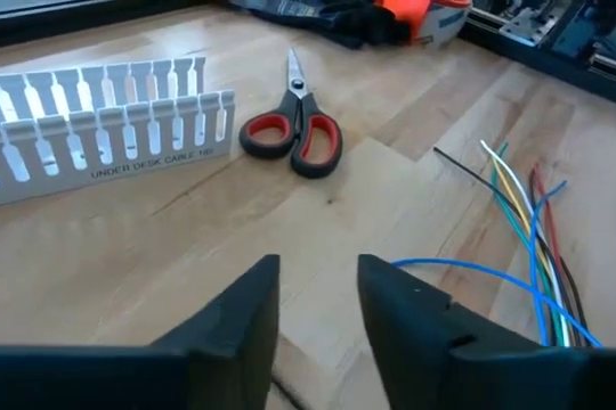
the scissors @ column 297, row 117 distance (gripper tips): 8.1 in
